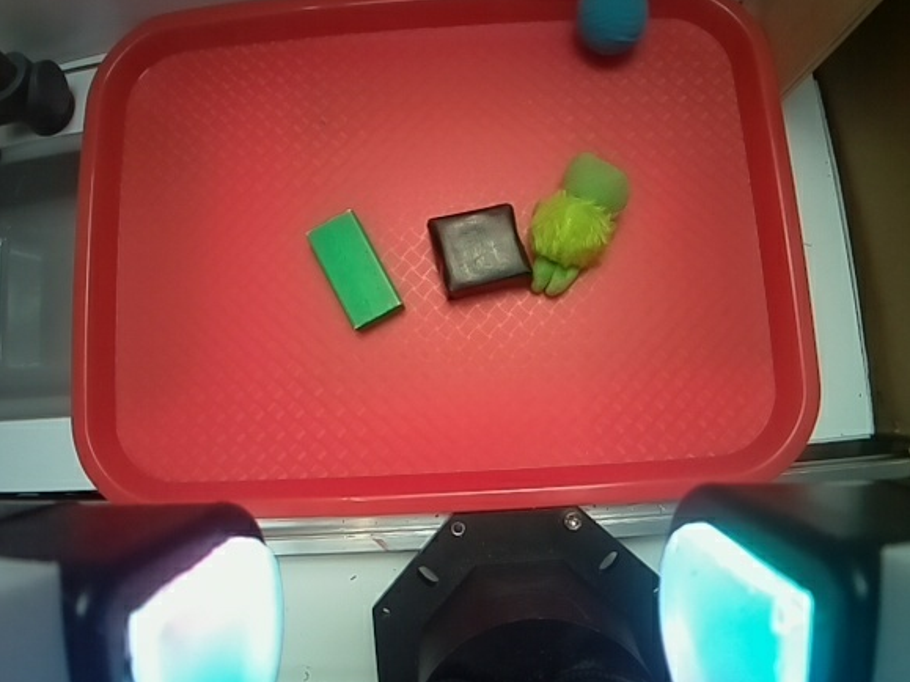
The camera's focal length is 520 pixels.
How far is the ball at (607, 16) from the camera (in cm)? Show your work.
Physical span ≈ 4.1 cm
Opposite edges: (577, 16), (648, 16)
Apparent span = 648 - 577 = 71 px
Depth = focal length * physical span / apparent span = 520 * 4.1 / 71 = 30.0 cm
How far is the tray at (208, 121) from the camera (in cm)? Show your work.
Physical span ≈ 41.0 cm
Opposite edges: (75, 263), (799, 235)
Apparent span = sqrt((799 - 75)^2 + (263 - 235)^2) = 725 px
Depth = focal length * physical span / apparent span = 520 * 41.0 / 725 = 29.4 cm
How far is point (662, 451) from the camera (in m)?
0.285
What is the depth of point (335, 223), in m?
0.284
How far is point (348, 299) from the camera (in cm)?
28.1
